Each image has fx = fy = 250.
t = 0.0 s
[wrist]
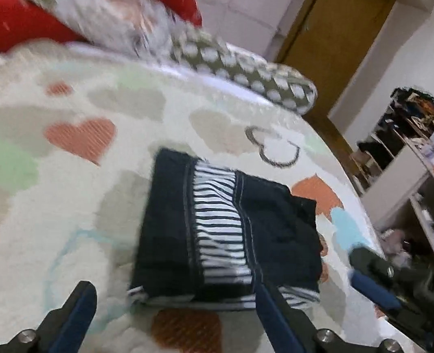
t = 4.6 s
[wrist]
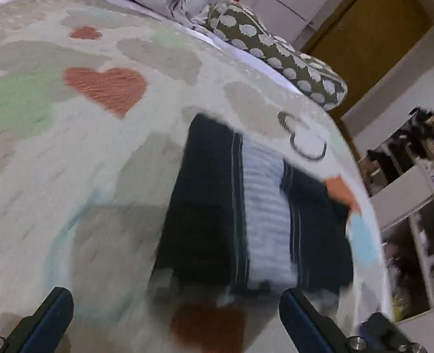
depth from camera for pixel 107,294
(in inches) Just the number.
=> 4.9
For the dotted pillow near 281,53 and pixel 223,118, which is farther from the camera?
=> dotted pillow near 281,53
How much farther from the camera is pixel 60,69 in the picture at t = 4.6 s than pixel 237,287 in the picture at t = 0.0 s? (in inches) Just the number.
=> 2.3
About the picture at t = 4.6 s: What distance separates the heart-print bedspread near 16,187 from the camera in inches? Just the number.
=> 5.0
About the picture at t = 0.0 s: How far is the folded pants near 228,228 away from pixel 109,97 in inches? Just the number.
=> 11.4
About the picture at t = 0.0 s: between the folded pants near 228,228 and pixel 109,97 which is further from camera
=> pixel 109,97
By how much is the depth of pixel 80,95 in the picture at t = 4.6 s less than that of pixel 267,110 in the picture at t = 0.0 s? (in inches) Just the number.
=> 15.1
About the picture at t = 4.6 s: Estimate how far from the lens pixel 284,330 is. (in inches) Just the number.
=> 6.9
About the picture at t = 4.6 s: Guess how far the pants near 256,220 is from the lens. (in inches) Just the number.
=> 6.2
